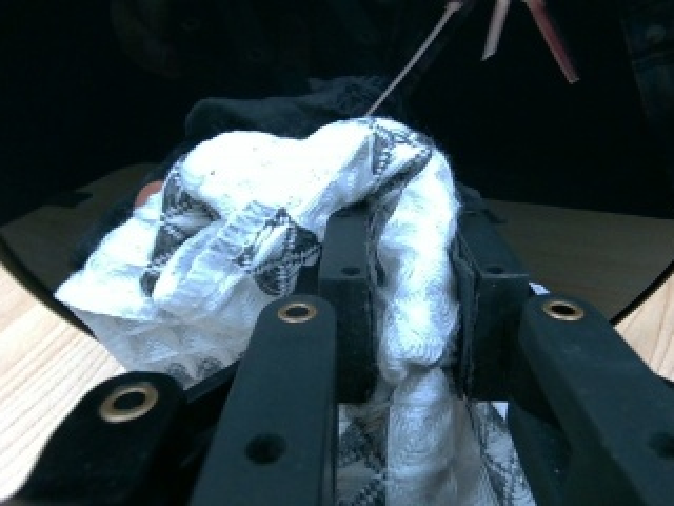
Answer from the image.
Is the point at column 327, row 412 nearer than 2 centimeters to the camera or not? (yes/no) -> No.
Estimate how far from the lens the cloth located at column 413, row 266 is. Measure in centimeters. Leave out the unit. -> 8.1
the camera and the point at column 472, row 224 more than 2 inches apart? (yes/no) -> Yes.
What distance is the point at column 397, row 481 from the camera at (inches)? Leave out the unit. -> 3.1
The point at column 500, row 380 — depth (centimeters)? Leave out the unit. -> 8.3
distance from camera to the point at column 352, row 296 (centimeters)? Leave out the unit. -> 7.3
